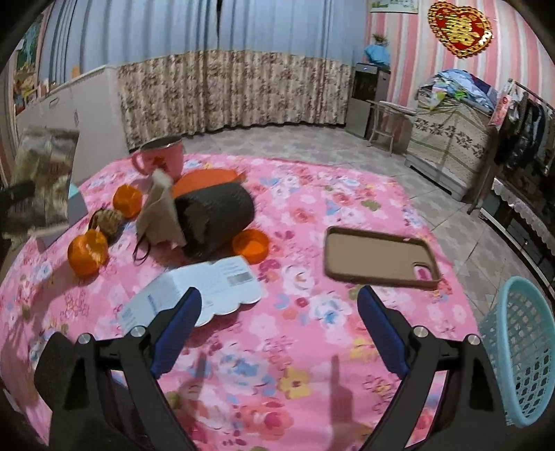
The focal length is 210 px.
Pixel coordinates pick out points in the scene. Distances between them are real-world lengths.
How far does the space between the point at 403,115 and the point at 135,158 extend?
263.3 centimetres

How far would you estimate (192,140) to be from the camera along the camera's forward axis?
6.394 ft

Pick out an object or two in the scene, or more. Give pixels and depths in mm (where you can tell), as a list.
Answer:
- pink mug (163, 158): 290 mm
- flat white torn packet (205, 291)
- teal mesh basket (517, 350)
- beige folded cloth (160, 215): 185 mm
- brown crumpled scrap (108, 220): 201 mm
- orange lid (250, 243): 234 mm

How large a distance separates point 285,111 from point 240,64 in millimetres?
839

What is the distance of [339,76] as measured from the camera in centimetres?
221.0

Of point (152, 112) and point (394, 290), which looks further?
point (152, 112)

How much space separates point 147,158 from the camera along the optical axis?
0.284 m

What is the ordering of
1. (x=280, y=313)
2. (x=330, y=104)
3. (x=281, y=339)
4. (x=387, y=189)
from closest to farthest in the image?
1. (x=281, y=339)
2. (x=280, y=313)
3. (x=387, y=189)
4. (x=330, y=104)

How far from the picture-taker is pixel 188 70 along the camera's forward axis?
1.535 metres

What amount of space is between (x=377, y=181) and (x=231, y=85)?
7.135 ft

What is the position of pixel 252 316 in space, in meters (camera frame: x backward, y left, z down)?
(-0.168, 0.022, 0.074)

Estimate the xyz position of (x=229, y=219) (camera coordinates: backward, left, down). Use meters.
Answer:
(-0.197, 0.046, -0.008)

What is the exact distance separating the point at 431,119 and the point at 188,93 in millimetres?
2365

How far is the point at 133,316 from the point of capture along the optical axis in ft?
0.449

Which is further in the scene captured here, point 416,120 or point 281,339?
point 416,120

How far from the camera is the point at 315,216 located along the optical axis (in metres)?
0.282

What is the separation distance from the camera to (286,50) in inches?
71.48

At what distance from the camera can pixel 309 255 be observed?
22.8 cm
